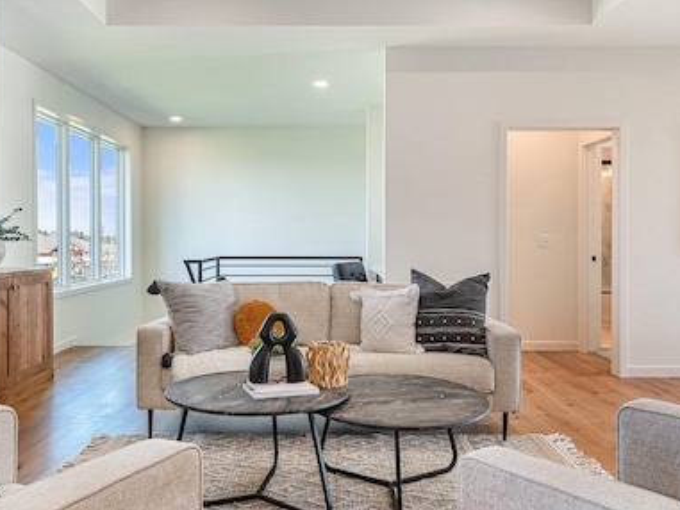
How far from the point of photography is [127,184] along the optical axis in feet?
26.6

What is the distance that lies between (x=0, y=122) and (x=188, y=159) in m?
3.80

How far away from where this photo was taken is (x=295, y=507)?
8.06 feet

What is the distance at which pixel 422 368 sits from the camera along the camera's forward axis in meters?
3.41

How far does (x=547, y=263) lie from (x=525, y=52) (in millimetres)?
2042

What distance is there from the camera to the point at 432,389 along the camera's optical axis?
277 centimetres

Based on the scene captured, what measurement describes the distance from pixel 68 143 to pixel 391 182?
11.3 feet

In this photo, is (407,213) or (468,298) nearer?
(468,298)

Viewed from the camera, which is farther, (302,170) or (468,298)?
(302,170)

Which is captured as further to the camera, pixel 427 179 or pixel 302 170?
pixel 302 170

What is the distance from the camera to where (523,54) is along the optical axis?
4.87 m

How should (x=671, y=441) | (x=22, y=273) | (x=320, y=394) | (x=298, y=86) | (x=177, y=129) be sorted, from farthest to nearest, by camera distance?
(x=177, y=129), (x=298, y=86), (x=22, y=273), (x=320, y=394), (x=671, y=441)

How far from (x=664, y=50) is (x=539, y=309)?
2.43m

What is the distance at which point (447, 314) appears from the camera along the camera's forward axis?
11.9 feet

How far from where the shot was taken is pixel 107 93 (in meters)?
6.48

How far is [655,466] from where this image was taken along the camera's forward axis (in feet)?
5.67

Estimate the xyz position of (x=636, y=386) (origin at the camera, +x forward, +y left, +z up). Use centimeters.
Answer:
(466, -214, -94)

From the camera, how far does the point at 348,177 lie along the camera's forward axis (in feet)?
28.4

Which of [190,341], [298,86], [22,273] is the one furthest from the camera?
[298,86]

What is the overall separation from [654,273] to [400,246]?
1969 mm

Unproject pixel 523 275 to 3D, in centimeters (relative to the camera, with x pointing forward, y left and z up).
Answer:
(596, -172, -19)

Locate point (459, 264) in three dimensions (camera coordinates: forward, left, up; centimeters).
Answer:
(491, -92, -7)

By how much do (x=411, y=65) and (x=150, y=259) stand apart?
5.14 metres
